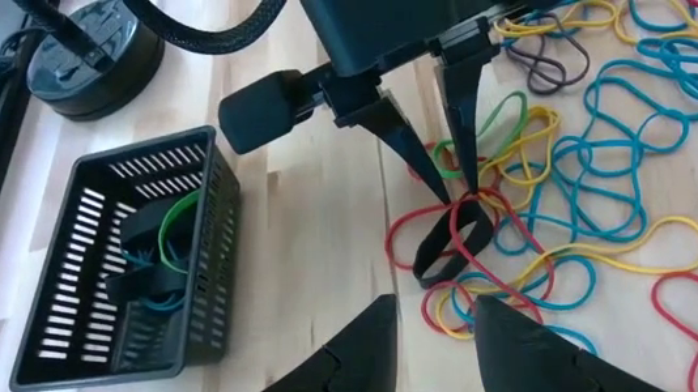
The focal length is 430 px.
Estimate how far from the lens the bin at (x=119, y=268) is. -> about 29.7 cm
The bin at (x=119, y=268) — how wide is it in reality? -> about 11.1 cm
